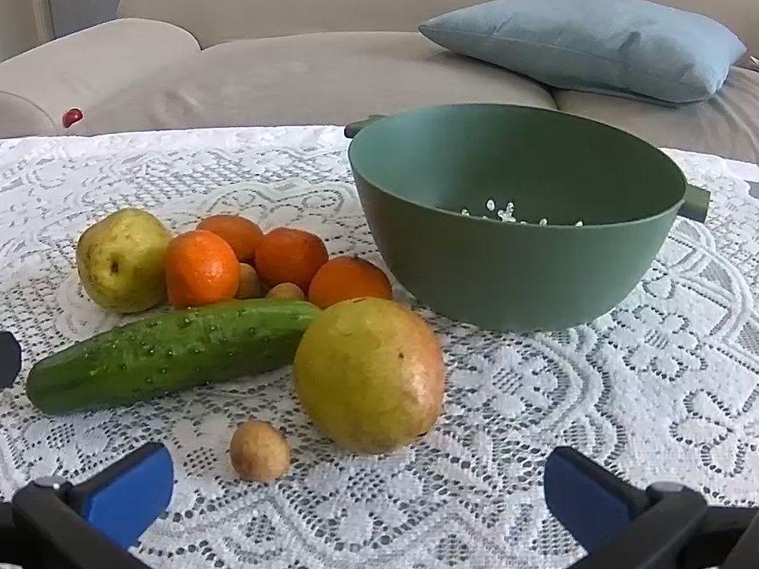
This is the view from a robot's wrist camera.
Can I get the width of the fruit? Tell me briefly.
=> About 6.3 cm.
Roughly how far is the green bowl located at (518, 245) from the tabletop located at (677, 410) in the actual scene? Tell me briefly.
=> Roughly 12.1 cm in a straight line.
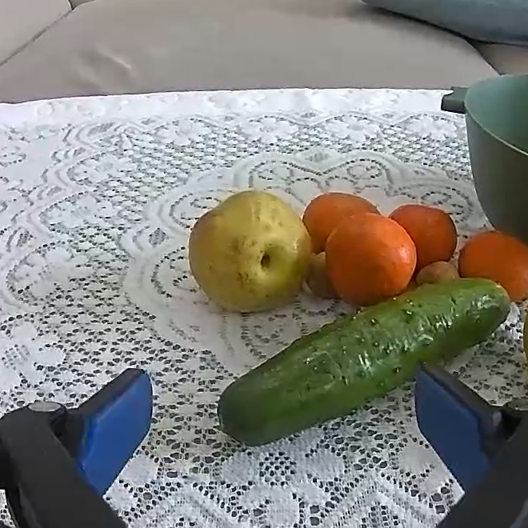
Can I get the width of the yellow-green pear? Tell me briefly.
=> About 6.1 cm.
Roughly how far is the green cucumber located at (364, 359) from the yellow-green pear located at (250, 251) in the actual scene? Tell me briefly.
=> Roughly 7.8 cm in a straight line.
